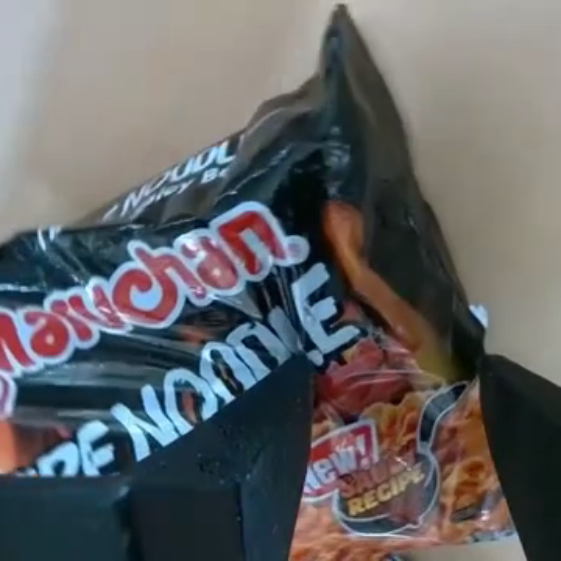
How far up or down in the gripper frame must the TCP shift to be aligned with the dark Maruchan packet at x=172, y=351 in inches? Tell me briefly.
Go 0.3 in up.

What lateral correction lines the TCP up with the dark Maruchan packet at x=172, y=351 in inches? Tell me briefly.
Looks like 1.8 in to the left.

